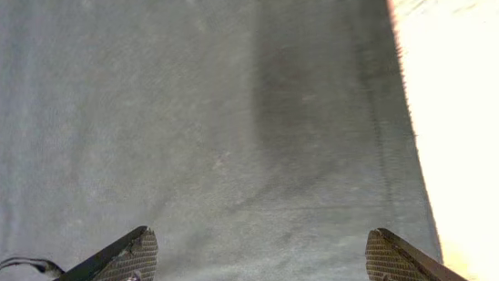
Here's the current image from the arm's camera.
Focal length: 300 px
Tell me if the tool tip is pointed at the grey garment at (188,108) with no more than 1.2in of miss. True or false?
False
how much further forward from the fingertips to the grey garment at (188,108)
10cm along the approach axis.
